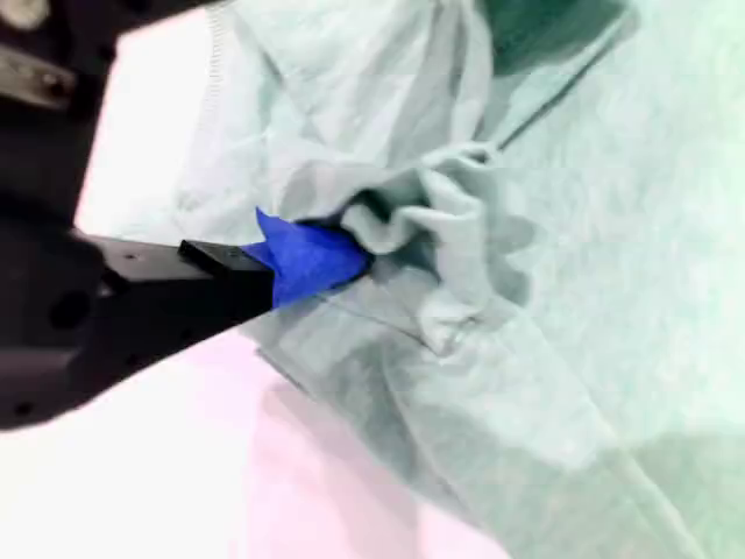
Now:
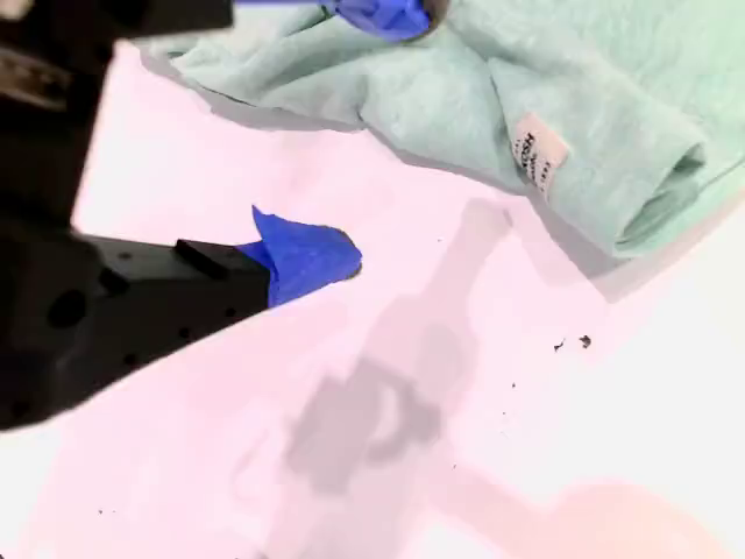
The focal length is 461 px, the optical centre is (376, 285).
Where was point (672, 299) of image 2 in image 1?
out of view
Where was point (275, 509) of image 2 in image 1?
out of view
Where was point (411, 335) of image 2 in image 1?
out of view
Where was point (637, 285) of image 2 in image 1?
out of view
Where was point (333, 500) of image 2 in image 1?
out of view
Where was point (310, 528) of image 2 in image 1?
out of view
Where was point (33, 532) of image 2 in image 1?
out of view
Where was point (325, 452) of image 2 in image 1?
out of view
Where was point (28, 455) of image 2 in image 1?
out of view
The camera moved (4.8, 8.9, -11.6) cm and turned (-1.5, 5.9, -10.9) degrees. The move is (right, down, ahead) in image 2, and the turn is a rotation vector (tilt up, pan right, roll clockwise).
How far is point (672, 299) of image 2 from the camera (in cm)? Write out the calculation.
Match in image 1: out of view, so can't triangulate
Depth ≈ 13.4 cm
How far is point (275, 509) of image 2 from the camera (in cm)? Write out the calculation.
Match in image 1: out of view, so can't triangulate
Depth ≈ 17.0 cm
